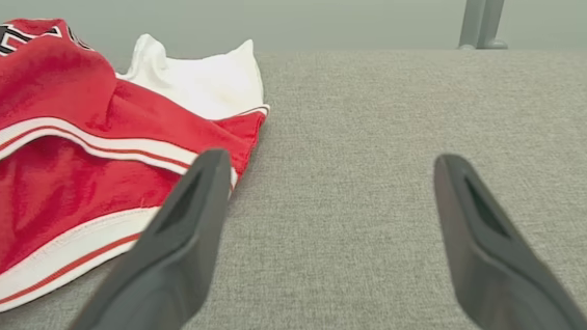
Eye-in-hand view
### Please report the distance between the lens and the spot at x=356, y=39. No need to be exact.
Maybe 77cm.

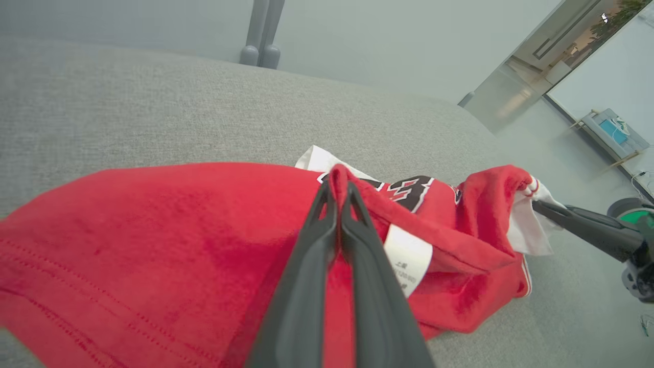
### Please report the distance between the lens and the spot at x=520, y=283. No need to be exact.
Maybe 22cm.

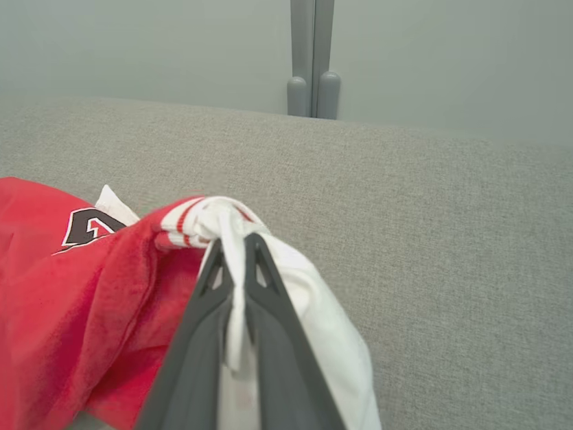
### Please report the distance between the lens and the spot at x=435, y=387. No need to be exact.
Maybe 22cm.

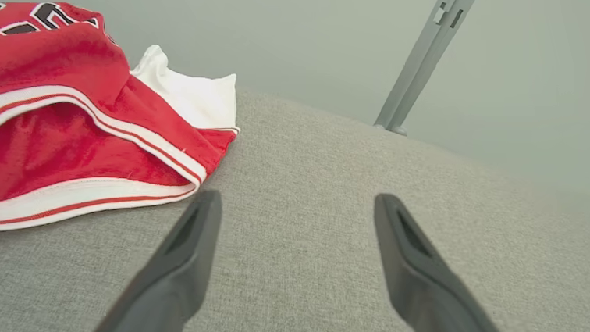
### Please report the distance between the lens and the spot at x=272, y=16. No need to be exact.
Maybe 69cm.

